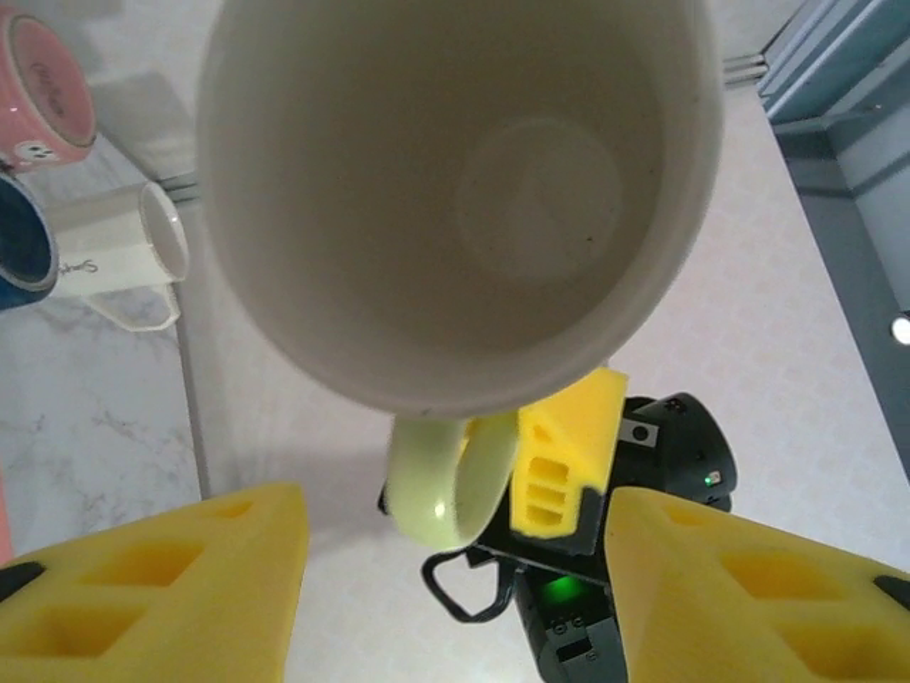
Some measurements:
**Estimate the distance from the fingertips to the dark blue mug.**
343 mm

